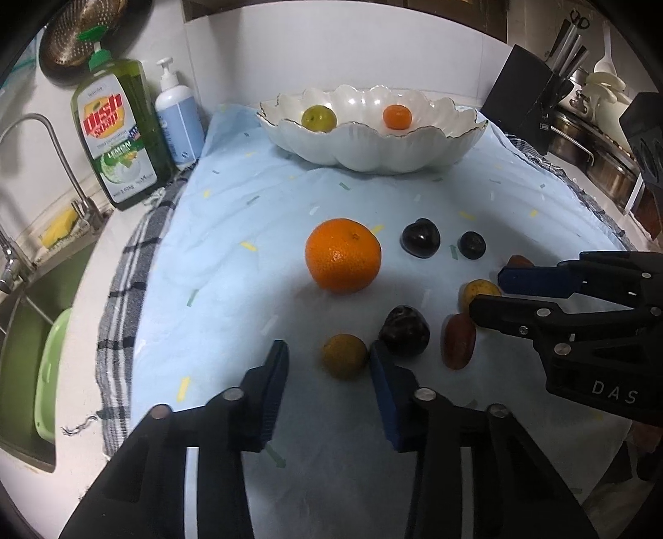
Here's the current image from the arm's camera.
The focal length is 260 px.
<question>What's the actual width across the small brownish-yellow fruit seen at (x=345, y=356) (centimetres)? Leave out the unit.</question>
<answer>2.3</answer>
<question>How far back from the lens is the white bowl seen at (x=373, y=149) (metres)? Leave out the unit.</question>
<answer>0.193</answer>
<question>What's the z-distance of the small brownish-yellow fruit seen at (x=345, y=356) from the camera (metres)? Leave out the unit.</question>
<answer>0.115</answer>
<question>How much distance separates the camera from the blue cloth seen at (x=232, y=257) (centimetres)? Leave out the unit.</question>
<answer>17.9</answer>
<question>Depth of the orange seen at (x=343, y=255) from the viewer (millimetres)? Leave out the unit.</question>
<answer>135</answer>
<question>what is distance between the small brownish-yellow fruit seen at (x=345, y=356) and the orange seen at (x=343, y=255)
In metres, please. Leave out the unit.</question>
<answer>0.053</answer>
